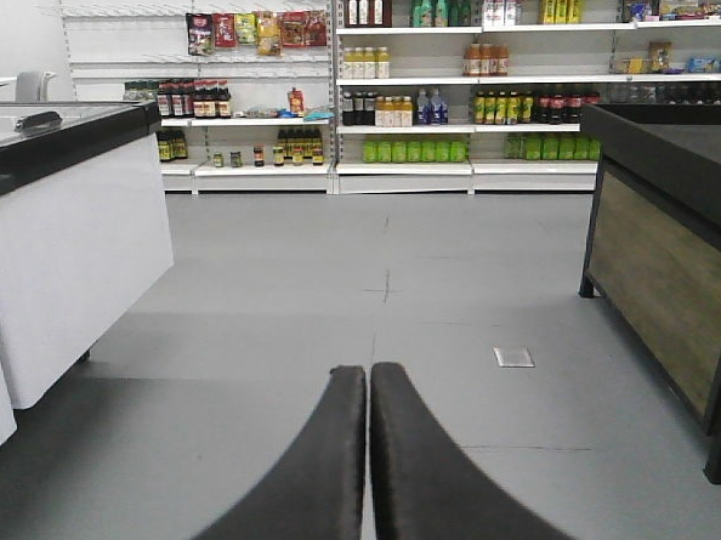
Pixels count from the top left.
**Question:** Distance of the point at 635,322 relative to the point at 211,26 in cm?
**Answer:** 329 cm.

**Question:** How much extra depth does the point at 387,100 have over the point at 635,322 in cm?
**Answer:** 194 cm.

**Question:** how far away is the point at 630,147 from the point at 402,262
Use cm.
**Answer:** 125 cm.

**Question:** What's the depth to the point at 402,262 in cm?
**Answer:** 282 cm.

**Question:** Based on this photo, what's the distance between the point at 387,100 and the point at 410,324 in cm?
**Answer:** 207 cm.

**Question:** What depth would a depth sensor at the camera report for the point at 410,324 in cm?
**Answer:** 224 cm.

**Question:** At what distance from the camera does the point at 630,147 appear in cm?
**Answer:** 176 cm.

